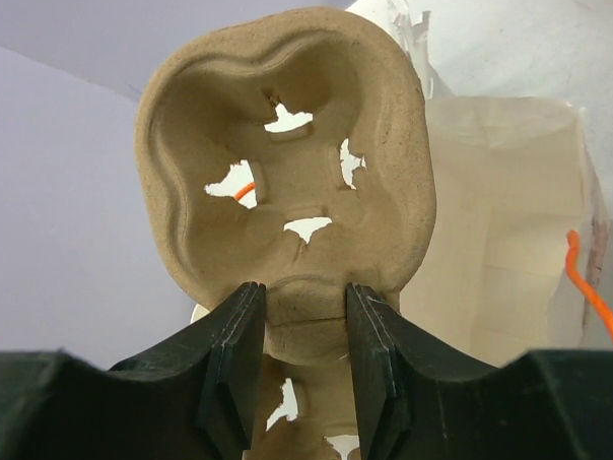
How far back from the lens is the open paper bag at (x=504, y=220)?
45.4 cm
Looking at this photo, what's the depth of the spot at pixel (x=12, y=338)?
56.9 cm
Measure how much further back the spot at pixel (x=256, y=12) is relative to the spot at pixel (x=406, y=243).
56.2 cm
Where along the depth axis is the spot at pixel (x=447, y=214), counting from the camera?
50.2 cm
